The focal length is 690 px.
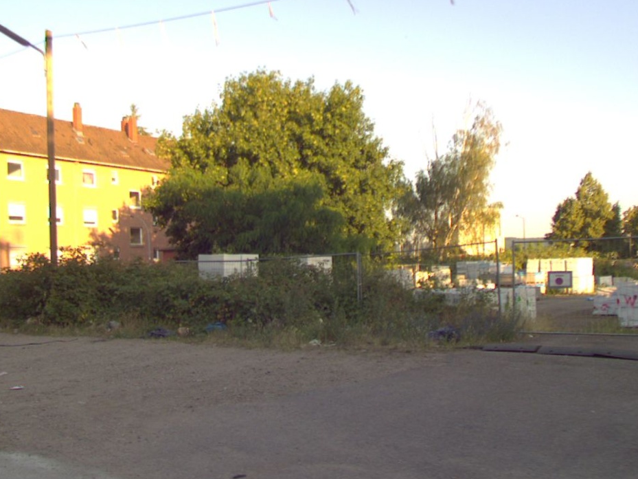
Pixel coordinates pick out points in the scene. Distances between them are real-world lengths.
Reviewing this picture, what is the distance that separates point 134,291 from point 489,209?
38.1m

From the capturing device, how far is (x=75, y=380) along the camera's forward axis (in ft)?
29.9

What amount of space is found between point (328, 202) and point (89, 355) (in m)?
19.2

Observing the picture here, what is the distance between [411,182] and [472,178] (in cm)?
429

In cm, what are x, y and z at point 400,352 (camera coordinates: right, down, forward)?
(131, 179, 1122)

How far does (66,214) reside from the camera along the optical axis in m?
46.8

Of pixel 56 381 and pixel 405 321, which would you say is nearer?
pixel 56 381

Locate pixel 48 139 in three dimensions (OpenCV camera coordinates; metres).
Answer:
(-19.23, -6.88, 47.74)

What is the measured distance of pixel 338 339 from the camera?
12.6 meters

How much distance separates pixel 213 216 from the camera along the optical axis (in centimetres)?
2446

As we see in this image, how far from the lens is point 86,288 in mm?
18337

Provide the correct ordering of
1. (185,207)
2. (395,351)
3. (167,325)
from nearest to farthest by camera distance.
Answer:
(395,351) < (167,325) < (185,207)

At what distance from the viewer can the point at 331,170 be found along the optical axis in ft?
97.3

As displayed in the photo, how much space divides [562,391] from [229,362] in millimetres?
4862

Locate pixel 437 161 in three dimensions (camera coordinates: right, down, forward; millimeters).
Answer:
(8184, -5215, 49466)

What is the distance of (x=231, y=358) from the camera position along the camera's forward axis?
11.0 meters

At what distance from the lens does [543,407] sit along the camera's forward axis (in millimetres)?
7115

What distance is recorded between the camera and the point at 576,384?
27.0 feet

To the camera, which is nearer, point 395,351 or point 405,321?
point 395,351

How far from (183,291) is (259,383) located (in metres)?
7.87

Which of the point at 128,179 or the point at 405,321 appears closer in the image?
the point at 405,321

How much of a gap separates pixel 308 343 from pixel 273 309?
99.3 inches

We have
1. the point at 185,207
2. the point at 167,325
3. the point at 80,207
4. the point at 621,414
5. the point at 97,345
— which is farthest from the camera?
the point at 80,207
